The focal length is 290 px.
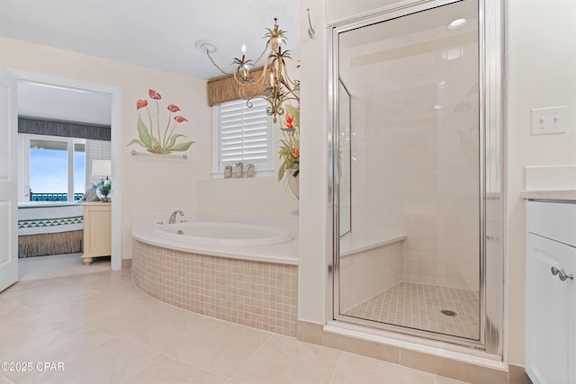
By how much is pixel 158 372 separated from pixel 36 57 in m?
3.25

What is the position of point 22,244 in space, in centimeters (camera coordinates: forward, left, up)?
(383, 346, -68)

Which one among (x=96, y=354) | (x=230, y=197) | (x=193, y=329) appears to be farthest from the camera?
(x=230, y=197)

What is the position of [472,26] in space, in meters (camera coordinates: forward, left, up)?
(1.41, -0.88, 0.79)

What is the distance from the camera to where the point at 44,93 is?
4434mm

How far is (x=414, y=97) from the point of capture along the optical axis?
6.51ft

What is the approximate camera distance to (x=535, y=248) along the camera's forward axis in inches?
44.1

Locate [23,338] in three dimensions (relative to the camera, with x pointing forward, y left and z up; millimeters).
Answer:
(1684, 1509, -838)

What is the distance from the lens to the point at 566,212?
36.3 inches

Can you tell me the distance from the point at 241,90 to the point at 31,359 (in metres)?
1.87

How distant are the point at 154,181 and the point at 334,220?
2.64 meters

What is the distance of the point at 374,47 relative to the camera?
5.96 feet

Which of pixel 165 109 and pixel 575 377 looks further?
pixel 165 109

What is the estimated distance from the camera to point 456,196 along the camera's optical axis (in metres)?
1.68

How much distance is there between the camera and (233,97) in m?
3.60

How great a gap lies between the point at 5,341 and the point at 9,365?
33 centimetres

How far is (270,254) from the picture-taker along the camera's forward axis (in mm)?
1770

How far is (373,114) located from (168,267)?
5.97ft

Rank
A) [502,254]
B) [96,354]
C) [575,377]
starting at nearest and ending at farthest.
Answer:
[575,377] < [502,254] < [96,354]

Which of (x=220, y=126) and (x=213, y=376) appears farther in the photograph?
(x=220, y=126)

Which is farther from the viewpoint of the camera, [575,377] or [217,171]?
[217,171]

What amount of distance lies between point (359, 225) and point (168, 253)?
138 cm

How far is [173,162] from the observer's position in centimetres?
363
